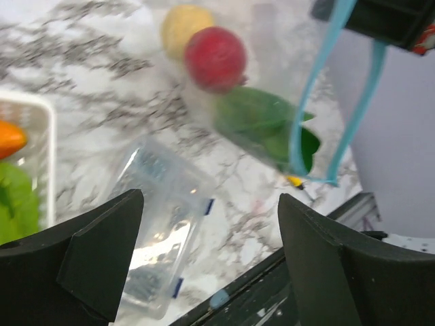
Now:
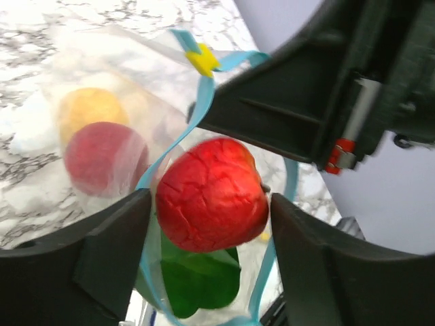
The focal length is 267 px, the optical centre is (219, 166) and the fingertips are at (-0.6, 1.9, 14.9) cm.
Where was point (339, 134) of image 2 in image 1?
[431, 20]
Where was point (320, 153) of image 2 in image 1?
[411, 38]
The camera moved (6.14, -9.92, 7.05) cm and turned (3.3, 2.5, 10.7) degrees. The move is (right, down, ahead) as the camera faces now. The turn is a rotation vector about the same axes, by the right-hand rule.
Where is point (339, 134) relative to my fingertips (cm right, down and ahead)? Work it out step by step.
Same point in image 1: (431, 20)
Lens distortion: small
Corrected for the turn = (431, 20) rotated by (-3.3, -2.5, -10.7) degrees = (379, 10)
Parallax in y = 10 - 134 = -124 px
Pixels from centre = 10 - 166 = -156 px
Depth = (focal length * move down - pixels from centre * move ahead) / parallax = (267 * (-9.92) - (-156) * 7.05) / (-124) = (-2648.64 - (-1099.8)) / (-124) = -1548.84 / (-124) = 12.5 cm
Right of the camera = (x - centre x) * depth / focal length = (339 - 219) * 12.5 / 267 = 5.6 cm
Down from the camera = (y - centre y) * depth / focal length = (134 - 166) * 12.5 / 267 = -1.5 cm
Offset = (right, down, depth) - fingertips = (5.6, -1.5, 12.5) - (-0.6, 1.9, 14.9) = (6.2, -3.4, -2.4) cm
Between the fingers? no
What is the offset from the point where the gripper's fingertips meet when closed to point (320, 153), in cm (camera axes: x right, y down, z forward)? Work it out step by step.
Same point in image 1: (411, 38)
Lens distortion: small
Corrected for the turn = (411, 38) rotated by (-3.3, -2.5, -10.7) degrees = (365, 29)
Parallax in y = 29 - 153 = -124 px
Pixels from centre = 29 - 166 = -137 px
Depth = (focal length * move down - pixels from centre * move ahead) / parallax = (267 * (-9.92) - (-137) * 7.05) / (-124) = (-2648.64 - (-965.85)) / (-124) = -1682.79 / (-124) = 13.6 cm
Right of the camera = (x - centre x) * depth / focal length = (320 - 219) * 13.6 / 267 = 5.1 cm
Down from the camera = (y - centre y) * depth / focal length = (153 - 166) * 13.6 / 267 = -0.7 cm
Offset = (right, down, depth) - fingertips = (5.1, -0.7, 13.6) - (-0.6, 1.9, 14.9) = (5.7, -2.6, -1.3) cm
Between the fingers? no
